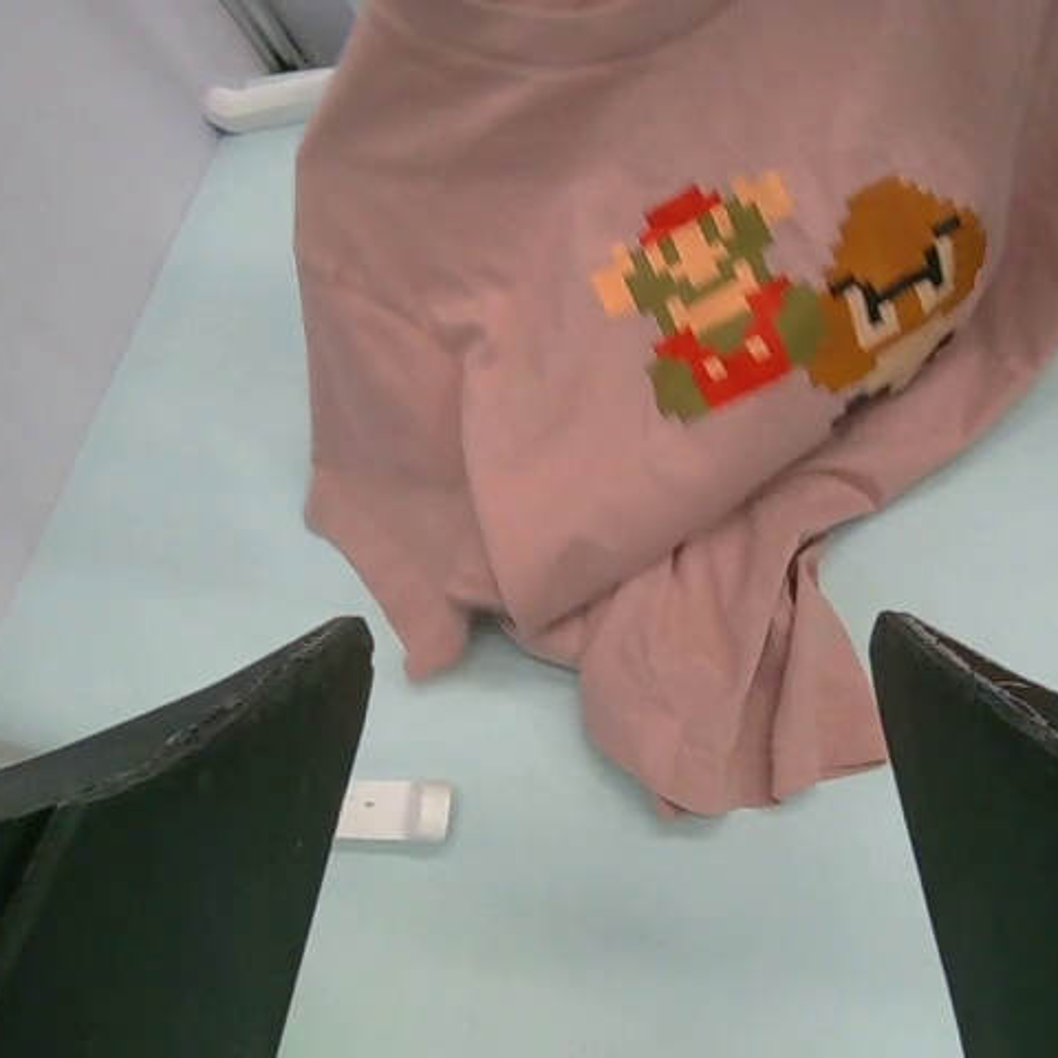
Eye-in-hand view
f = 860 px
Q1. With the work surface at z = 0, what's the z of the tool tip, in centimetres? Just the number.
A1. 28.2

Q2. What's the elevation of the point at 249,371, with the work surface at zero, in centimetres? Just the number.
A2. 0.0

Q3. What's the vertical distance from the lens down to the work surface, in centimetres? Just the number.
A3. 42.0

